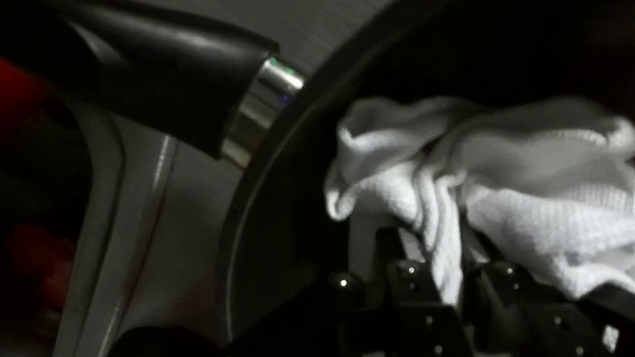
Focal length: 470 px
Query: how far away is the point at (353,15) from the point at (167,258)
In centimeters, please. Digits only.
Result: 16.9
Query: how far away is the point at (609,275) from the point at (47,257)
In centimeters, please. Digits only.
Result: 46.1
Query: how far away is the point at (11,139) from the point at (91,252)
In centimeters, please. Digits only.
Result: 34.2
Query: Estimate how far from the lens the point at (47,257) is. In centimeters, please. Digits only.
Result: 44.3
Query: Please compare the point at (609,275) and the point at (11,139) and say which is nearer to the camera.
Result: point at (609,275)
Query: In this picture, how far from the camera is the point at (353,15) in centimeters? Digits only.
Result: 15.8
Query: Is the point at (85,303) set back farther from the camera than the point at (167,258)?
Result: yes
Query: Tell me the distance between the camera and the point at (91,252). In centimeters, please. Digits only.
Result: 28.5
